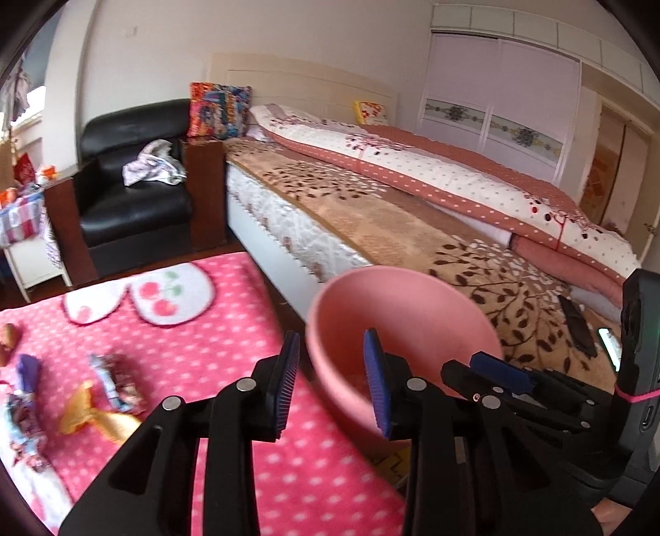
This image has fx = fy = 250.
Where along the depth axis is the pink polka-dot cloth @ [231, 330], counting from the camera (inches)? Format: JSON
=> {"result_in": 9.9}
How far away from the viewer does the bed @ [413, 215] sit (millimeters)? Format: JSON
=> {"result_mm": 555}
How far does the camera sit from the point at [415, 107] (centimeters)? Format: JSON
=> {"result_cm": 231.8}
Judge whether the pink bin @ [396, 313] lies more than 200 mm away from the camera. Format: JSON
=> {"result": true}
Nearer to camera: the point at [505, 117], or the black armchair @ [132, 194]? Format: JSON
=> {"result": "black armchair @ [132, 194]"}
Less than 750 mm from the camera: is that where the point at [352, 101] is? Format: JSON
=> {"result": false}
